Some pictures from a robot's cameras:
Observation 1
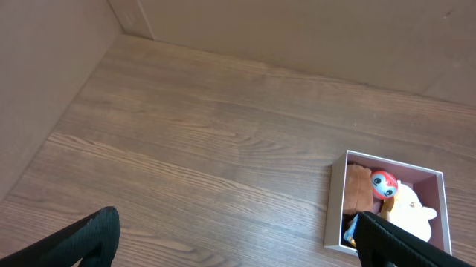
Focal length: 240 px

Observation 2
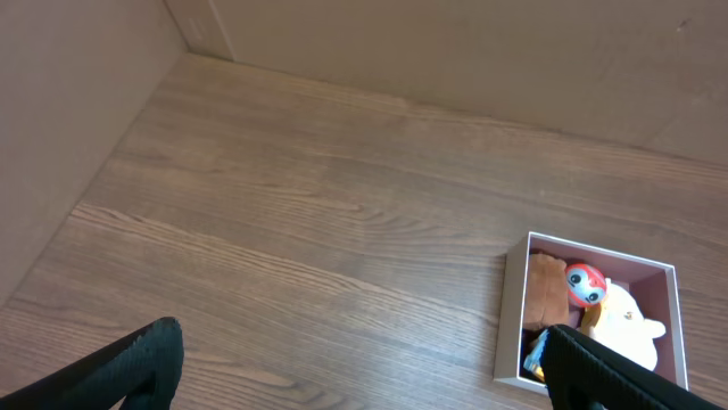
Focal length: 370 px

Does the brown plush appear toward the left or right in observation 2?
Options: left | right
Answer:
right
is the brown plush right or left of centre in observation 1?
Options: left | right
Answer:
right
